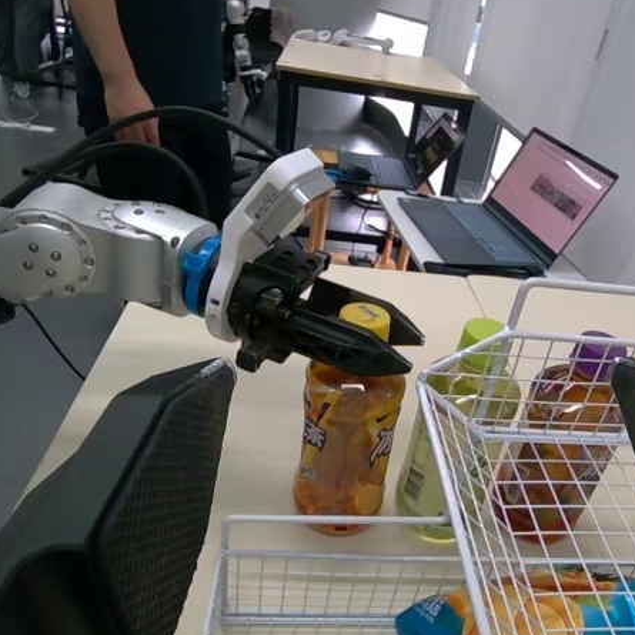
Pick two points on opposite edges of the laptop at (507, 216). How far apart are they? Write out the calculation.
True span ≈ 35.7 cm
Edge pixels: (439, 252), (604, 167)
Span in pixels = √((604 - 439)² + (252 - 167)²) = 186 px
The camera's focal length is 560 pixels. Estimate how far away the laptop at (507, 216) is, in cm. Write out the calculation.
Depth = focal length · true span / span in pixels = 560 · 35.7 / 186 = 107.5 cm
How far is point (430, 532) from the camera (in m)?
0.38
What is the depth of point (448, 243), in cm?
111.3
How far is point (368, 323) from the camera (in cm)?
32.3
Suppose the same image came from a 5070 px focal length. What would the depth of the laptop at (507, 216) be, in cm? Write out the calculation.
Depth = focal length · true span / span in pixels = 5070 · 35.7 / 186 = 973.1 cm
